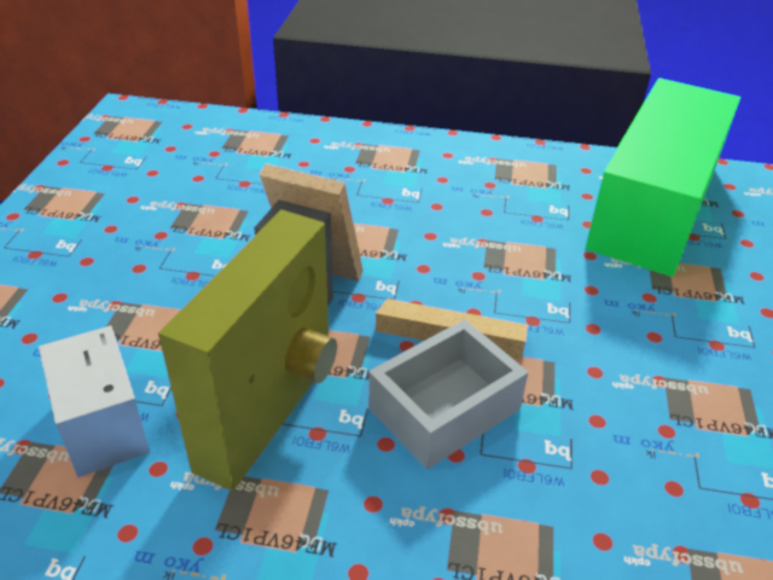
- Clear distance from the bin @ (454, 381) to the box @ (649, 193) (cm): 22.5
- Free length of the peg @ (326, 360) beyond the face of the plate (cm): 2.7
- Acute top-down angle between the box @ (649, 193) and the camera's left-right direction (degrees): 62
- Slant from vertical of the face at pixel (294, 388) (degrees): 0
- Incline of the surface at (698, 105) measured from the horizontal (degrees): 0
